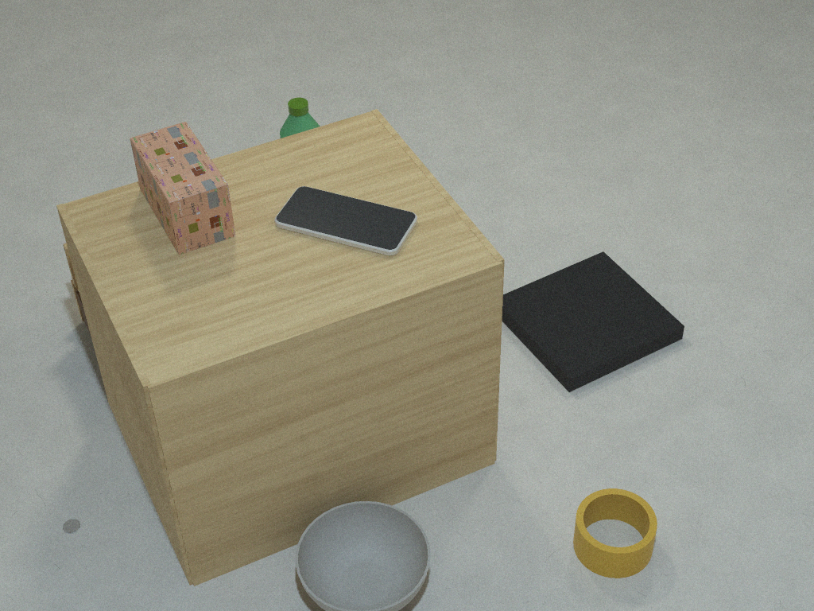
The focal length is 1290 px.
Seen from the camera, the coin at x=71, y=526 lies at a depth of 5.1 feet.
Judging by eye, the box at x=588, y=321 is 5.8 feet from the camera.
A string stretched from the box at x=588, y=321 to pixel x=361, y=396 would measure 1.5 feet.
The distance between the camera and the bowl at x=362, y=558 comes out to 5.0 feet.
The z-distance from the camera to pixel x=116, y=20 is 7.9 feet.
